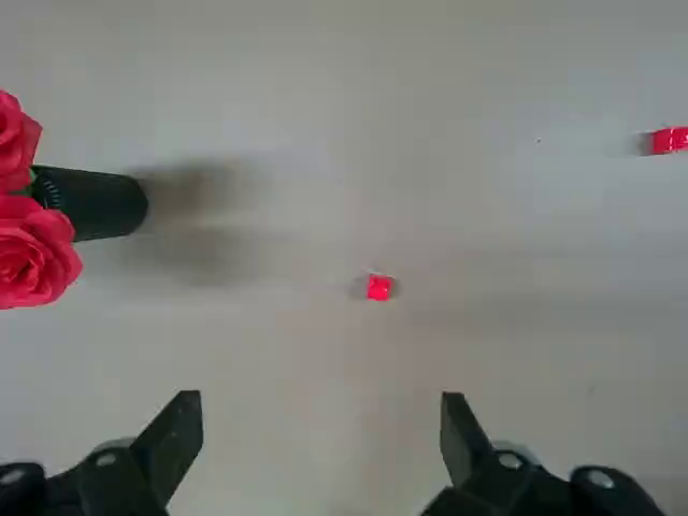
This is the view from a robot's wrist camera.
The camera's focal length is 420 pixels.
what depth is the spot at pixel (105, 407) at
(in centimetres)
Approximately 70.1 centimetres

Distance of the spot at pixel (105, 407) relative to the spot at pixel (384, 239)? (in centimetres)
Approximately 54.8 centimetres

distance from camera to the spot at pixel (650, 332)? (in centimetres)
Approximately 63.6 centimetres

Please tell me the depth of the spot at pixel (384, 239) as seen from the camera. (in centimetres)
Approximately 63.8 centimetres

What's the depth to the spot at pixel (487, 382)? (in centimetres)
Approximately 66.0 centimetres

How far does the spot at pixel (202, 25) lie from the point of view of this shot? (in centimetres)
Approximately 60.9 centimetres

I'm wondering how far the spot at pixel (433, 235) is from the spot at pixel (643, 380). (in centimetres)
Approximately 40.1 centimetres

